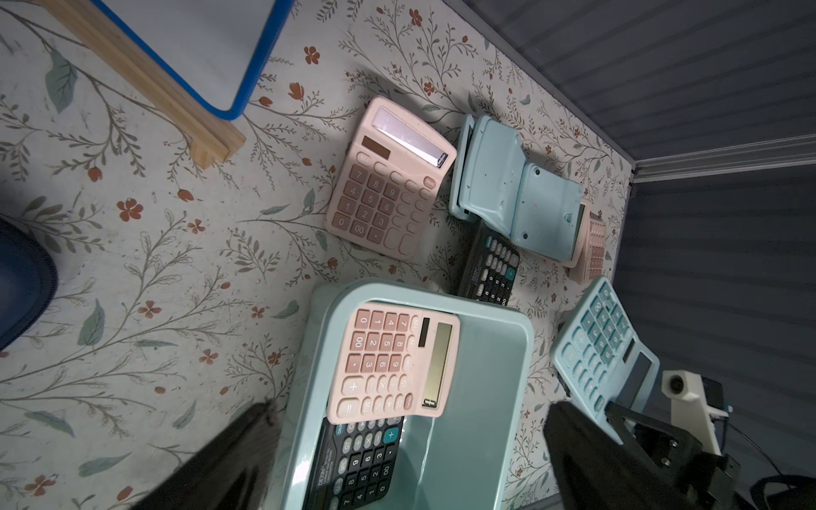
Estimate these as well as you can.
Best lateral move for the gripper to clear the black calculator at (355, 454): right.
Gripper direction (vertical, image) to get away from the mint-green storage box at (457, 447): up.
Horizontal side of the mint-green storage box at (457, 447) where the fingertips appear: left
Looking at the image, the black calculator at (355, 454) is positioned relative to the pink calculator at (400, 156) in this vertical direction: down.
